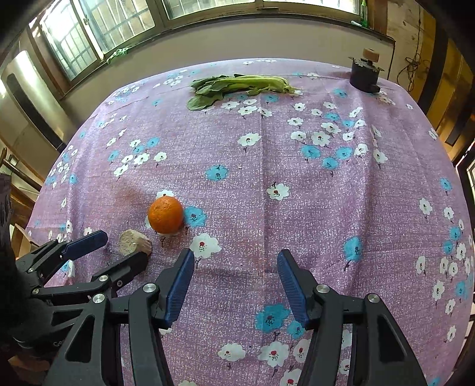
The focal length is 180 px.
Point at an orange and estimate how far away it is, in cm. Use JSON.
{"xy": [165, 210], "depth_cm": 15.0}
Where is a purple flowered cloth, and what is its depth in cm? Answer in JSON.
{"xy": [334, 173], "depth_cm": 16.7}
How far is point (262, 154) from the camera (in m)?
0.190
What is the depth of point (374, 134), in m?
0.178
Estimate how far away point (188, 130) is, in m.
0.238
